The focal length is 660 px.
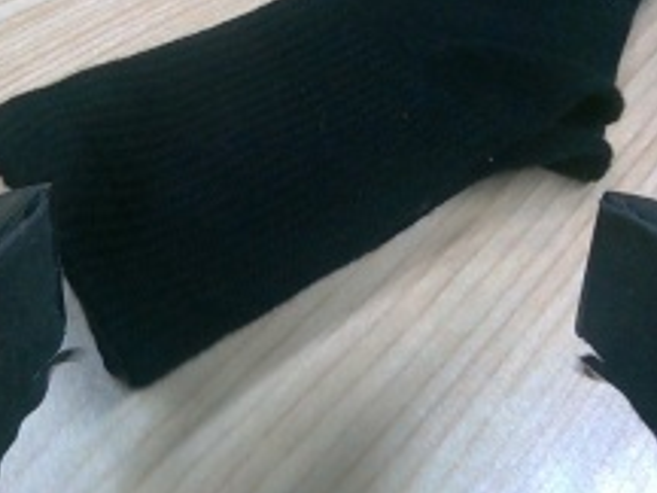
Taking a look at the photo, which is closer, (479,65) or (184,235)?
(184,235)

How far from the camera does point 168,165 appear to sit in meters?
0.146

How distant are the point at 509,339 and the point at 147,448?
81 mm

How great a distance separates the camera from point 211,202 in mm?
145

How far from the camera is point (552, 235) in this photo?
167 millimetres

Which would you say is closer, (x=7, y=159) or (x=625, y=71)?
(x=7, y=159)

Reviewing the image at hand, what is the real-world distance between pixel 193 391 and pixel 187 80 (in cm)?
7.4

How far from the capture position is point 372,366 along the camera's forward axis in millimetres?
143

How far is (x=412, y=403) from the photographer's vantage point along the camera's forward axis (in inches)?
5.55

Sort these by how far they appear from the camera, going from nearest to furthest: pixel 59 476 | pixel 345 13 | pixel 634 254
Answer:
pixel 634 254 < pixel 59 476 < pixel 345 13

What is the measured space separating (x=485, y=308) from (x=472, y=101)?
5.5 cm

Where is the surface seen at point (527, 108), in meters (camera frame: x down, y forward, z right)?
(-0.036, 0.173, 0.050)

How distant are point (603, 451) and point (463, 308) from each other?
3.9 centimetres

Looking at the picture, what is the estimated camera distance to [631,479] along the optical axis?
14.1cm

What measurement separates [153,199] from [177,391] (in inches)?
1.61

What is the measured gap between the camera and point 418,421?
0.457ft

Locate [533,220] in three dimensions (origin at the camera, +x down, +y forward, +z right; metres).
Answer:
(-0.007, 0.168, 0.050)

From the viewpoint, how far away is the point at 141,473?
4.94 inches

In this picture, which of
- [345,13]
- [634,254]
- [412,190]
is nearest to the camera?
[634,254]

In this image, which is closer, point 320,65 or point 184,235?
point 184,235

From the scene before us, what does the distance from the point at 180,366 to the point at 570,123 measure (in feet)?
0.380

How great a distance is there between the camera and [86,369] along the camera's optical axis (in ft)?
0.418

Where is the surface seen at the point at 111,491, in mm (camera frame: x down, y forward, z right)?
(46, 123, -41)
